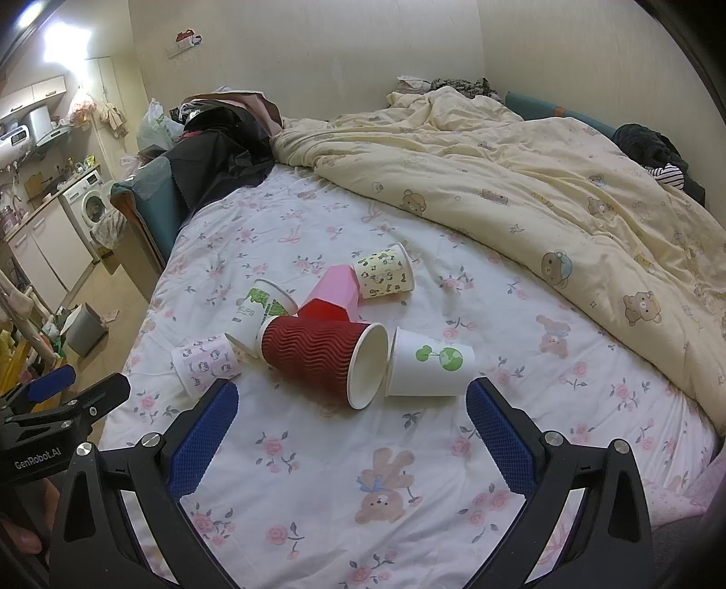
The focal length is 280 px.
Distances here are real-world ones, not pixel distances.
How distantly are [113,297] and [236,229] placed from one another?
1.496 m

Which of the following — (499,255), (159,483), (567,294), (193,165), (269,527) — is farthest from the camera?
(193,165)

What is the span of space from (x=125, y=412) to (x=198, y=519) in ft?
0.602

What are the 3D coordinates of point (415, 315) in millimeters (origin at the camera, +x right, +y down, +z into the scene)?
(85, 19, 363)

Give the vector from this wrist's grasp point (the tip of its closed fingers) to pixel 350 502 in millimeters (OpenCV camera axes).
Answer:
(-2, 144, 74)

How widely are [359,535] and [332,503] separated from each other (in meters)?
0.040

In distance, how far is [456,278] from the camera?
0.379m

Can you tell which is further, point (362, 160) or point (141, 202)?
point (362, 160)

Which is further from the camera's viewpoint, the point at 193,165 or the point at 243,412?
the point at 193,165

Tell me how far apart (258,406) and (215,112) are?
116.9 centimetres

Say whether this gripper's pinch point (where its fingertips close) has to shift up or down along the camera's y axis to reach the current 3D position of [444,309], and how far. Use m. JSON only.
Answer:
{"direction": "up", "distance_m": 0.026}

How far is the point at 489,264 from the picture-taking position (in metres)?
0.385

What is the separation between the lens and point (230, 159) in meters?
0.912

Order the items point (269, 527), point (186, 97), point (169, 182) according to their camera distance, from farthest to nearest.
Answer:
point (186, 97) → point (169, 182) → point (269, 527)

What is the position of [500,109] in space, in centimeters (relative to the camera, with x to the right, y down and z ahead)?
(63.6, -81.8, 85.6)

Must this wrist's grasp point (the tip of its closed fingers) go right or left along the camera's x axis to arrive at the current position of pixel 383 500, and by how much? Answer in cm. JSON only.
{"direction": "right", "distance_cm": 2.7}

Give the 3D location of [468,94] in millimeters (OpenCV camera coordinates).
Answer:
(626, -1107, 1086)

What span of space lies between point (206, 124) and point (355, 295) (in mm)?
1083

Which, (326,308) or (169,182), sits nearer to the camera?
(326,308)

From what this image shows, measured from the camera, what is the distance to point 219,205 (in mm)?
652

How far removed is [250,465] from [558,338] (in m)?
0.382

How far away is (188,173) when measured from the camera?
60.6 centimetres

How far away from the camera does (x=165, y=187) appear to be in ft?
1.718

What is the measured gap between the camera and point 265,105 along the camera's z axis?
990 mm

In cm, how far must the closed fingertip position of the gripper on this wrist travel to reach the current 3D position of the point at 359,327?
12.2

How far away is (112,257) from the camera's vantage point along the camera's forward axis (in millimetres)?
784

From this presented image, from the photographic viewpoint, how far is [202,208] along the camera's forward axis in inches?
25.40
